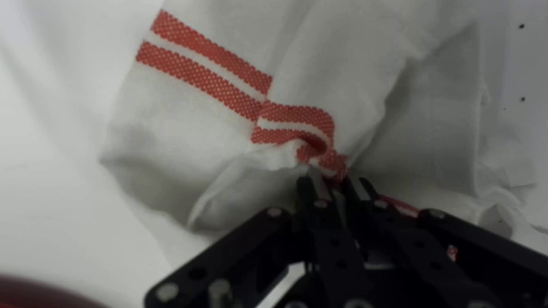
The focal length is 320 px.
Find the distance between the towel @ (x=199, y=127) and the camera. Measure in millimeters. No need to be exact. 152
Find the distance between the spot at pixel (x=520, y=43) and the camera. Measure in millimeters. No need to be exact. 142
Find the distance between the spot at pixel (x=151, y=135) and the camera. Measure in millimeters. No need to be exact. 153
